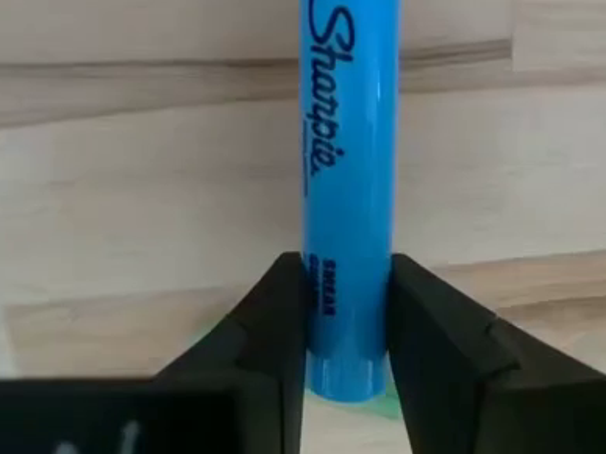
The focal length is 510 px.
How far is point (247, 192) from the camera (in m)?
0.12
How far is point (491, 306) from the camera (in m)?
0.13
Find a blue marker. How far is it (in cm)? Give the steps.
Location: (349, 113)
Edge pixels: (302, 161), (394, 161)
Size in pixels = 394 - 302 = 92 px
Real size ≈ 1.6 cm
Distance from the camera = focal length · real size / size in pixels = 510 · 1.6 / 92 = 8.9 cm
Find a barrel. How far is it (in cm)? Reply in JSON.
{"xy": [345, 305], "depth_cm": 9.0}
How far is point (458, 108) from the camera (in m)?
0.11
